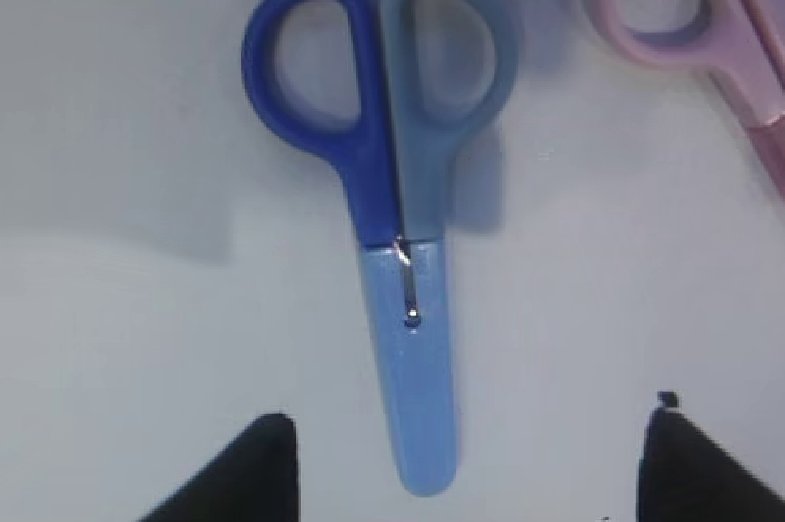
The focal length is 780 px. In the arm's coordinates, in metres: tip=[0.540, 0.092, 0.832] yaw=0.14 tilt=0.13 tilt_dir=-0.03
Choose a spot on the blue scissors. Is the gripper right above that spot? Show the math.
Blue scissors: pixel (390, 160)
Where the gripper would land: (435, 318)
Offset right in the picture ≈ -0.009 m
Offset up in the picture ≈ 0.037 m
Picture right, in the arm's axes = (cos(yaw), sin(yaw)) = (cos(0.14), sin(0.14)) = (0.990, 0.140)
Picture up, in the arm's axes = (-sin(yaw), cos(yaw)) = (-0.140, 0.990)
Move = offset right × picture right + offset up × picture up = -0.009 × (0.990, 0.140) + 0.037 × (-0.140, 0.990) = (-0.014, 0.035) m
New position = tip + move = (0.540, 0.092) + (-0.014, 0.035) = (0.526, 0.127) m
Distance to move = √((-0.014)² + 0.035²) = 0.038 m
Lined up (within 0.02 m)? 0.038 ≥ 0.02, so no
